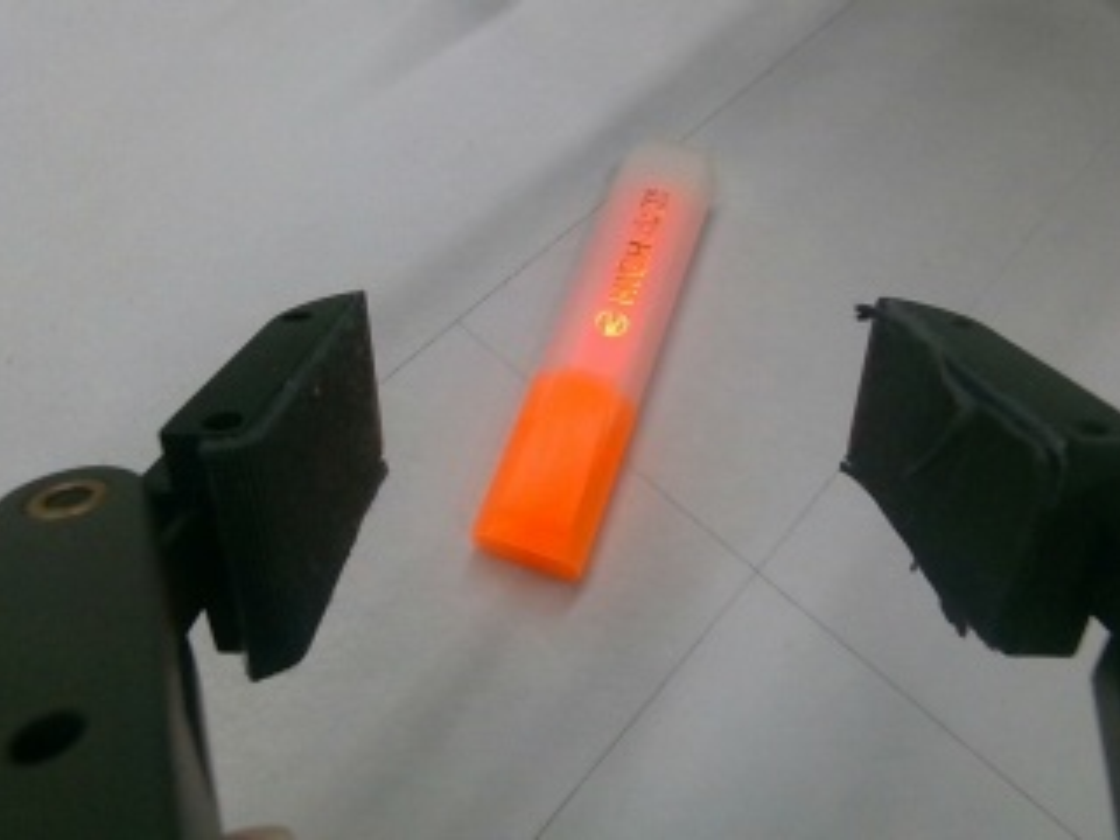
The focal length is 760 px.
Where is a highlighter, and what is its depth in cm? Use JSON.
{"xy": [607, 369], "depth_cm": 16.7}
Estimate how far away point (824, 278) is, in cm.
19.7
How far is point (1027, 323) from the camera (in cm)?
19.2
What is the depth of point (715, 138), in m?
0.220
